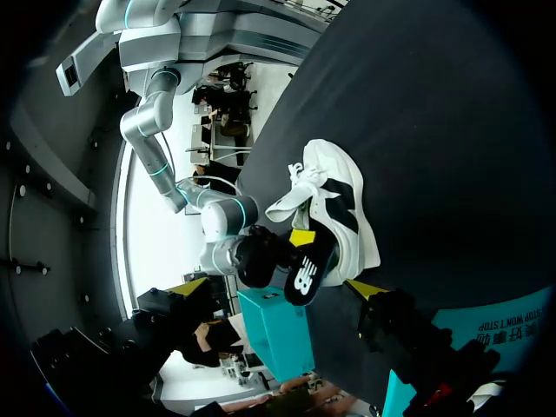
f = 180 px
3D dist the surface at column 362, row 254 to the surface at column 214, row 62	83.4cm
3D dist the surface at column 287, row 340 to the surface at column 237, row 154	346.0cm
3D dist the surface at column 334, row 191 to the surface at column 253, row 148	64.4cm
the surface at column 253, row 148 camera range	84.3cm
